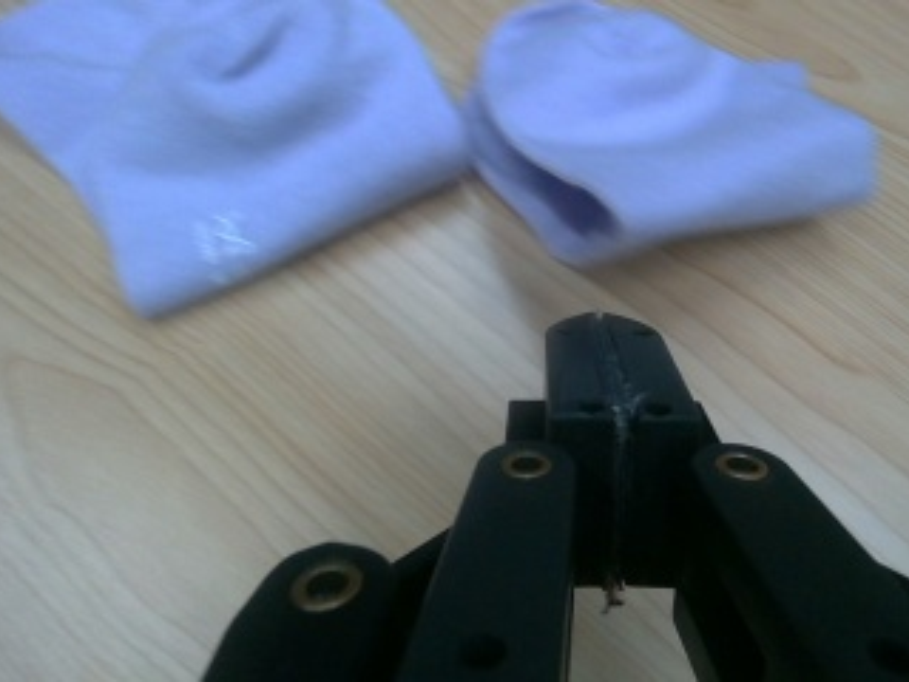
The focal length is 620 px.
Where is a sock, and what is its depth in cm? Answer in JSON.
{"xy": [649, 140], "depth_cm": 14.4}
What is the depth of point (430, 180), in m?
0.155
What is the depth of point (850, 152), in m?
0.150
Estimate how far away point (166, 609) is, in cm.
11.7
